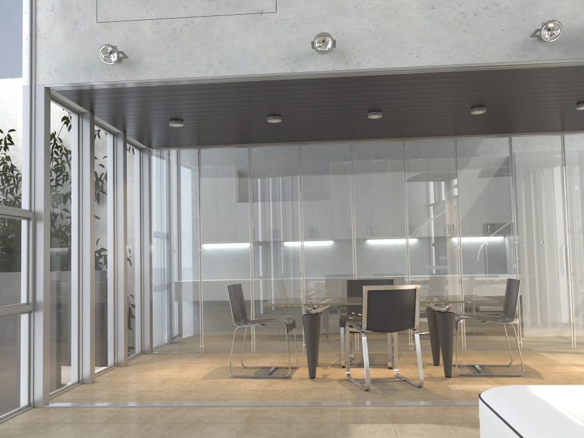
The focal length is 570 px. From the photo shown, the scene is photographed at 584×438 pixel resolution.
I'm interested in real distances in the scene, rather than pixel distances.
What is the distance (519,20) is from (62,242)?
4427 mm

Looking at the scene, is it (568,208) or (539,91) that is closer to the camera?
(539,91)

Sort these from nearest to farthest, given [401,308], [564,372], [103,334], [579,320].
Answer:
[401,308]
[564,372]
[103,334]
[579,320]

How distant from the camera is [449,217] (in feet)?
23.8

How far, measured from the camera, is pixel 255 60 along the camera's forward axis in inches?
187

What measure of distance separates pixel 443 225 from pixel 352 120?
6.39 ft

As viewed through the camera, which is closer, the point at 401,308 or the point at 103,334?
the point at 401,308

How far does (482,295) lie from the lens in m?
7.15

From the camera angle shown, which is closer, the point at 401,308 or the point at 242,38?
the point at 242,38

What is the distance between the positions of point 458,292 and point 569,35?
355 centimetres

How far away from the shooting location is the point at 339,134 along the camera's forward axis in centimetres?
699

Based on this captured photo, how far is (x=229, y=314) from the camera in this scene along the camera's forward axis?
290 inches

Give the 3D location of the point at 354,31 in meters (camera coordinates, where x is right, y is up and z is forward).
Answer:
(0.51, 1.54, 4.70)

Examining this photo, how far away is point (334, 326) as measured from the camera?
285 inches

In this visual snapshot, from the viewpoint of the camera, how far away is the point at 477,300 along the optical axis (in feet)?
17.7

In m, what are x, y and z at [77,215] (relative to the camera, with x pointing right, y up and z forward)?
(-2.14, 0.04, 5.67)

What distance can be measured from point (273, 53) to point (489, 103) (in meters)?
2.39

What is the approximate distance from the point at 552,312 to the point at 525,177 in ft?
5.64

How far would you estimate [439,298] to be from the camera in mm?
5782

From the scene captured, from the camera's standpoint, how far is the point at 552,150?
7231mm

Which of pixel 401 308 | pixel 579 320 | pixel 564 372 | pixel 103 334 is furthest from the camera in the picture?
pixel 579 320

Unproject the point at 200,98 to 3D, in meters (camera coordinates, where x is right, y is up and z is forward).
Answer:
(-0.85, 1.13, 5.37)

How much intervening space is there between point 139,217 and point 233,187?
4.25 ft
